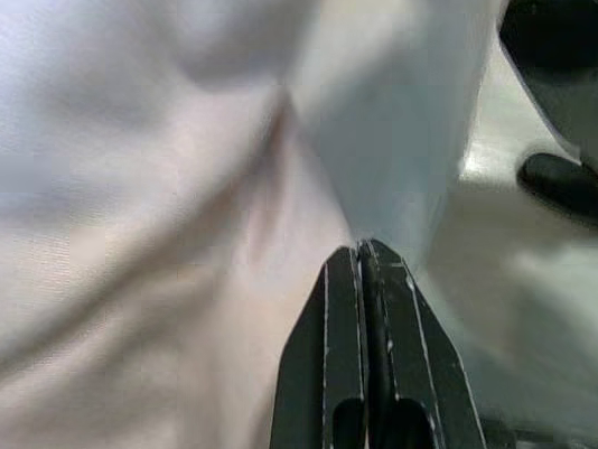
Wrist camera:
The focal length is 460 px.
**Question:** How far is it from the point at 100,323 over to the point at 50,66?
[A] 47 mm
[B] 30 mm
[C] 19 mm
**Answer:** [A] 47 mm

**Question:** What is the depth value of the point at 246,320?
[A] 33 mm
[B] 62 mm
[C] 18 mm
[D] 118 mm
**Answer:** [D] 118 mm

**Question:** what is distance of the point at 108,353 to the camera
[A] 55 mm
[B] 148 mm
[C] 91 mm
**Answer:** [C] 91 mm

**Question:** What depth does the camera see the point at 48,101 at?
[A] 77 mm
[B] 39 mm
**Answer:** [A] 77 mm

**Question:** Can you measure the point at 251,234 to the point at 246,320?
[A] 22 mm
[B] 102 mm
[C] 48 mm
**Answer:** [A] 22 mm

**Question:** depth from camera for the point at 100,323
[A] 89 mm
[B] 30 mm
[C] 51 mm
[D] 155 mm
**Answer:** [A] 89 mm

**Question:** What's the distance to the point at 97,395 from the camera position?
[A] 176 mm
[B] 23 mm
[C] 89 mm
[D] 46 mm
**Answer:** [C] 89 mm

